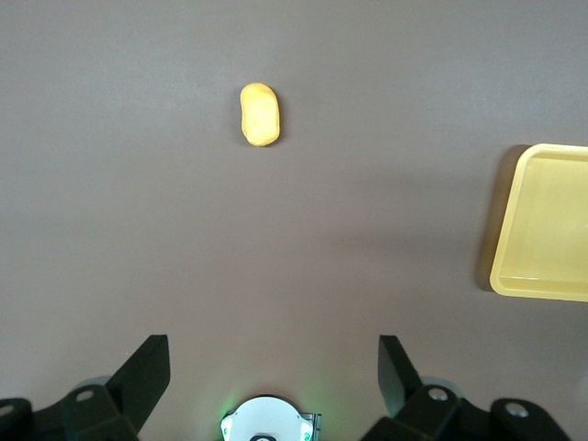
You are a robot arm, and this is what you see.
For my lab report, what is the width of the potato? I'd put it at 0.06 m.
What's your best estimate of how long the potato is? It comes to about 0.09 m.
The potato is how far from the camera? Looks like 0.52 m.
